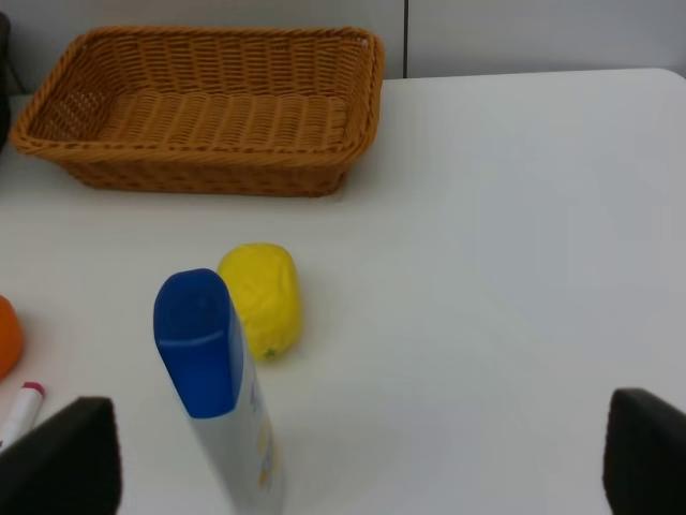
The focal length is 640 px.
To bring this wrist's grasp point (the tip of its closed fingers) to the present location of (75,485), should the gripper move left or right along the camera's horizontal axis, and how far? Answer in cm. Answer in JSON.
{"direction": "left", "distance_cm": 4.6}

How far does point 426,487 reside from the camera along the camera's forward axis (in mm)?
379

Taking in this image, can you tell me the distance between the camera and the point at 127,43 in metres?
0.634

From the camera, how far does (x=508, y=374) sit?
42.7cm

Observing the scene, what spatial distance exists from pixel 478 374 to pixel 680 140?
31.8cm

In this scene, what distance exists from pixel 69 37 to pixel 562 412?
599 mm

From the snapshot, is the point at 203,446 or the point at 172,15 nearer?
the point at 203,446

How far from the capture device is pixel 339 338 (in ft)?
1.491

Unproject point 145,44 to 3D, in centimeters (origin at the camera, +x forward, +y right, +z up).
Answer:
(63.3, -19.0, 21.2)

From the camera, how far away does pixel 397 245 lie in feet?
1.684

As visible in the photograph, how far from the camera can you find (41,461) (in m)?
0.091

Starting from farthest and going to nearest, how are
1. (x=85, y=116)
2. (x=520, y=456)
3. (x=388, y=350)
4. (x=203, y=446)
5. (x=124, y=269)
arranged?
(x=85, y=116) > (x=124, y=269) > (x=388, y=350) > (x=520, y=456) > (x=203, y=446)

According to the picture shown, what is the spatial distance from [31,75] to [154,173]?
0.283 meters

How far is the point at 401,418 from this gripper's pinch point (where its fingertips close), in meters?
0.300

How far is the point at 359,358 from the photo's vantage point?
0.442 m

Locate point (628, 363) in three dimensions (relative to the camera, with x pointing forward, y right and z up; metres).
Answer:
(0.428, 0.189, -0.066)

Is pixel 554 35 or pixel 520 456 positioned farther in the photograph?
pixel 554 35

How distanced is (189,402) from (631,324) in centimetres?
32.0

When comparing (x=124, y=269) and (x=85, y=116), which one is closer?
(x=124, y=269)

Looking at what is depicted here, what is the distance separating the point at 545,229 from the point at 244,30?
13.17 inches

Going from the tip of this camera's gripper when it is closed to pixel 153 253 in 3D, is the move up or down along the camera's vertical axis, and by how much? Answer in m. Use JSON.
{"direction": "up", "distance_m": 0.038}

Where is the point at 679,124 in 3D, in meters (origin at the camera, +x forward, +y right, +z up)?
(0.595, 0.308, 0.126)

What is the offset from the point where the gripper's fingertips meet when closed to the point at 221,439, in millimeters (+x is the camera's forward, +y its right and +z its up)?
(168, -58, -48)

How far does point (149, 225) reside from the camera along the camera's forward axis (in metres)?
0.544

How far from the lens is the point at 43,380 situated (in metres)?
0.445

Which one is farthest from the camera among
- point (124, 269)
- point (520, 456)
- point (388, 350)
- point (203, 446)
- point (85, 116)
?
point (85, 116)

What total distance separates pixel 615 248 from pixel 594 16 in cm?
28.7
